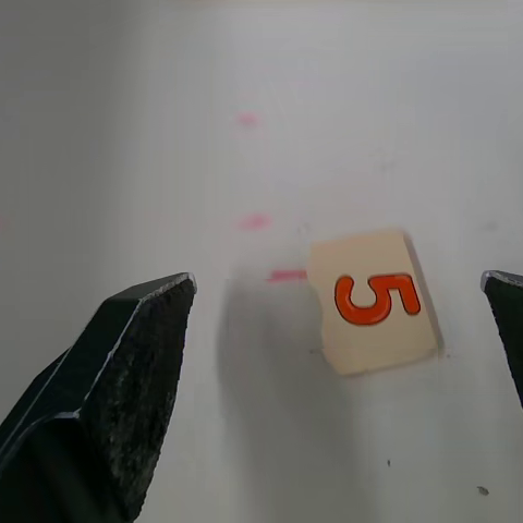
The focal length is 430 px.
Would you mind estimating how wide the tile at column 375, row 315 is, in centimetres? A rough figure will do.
roughly 3 centimetres
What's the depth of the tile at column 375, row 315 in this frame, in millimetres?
Close to 111 millimetres.
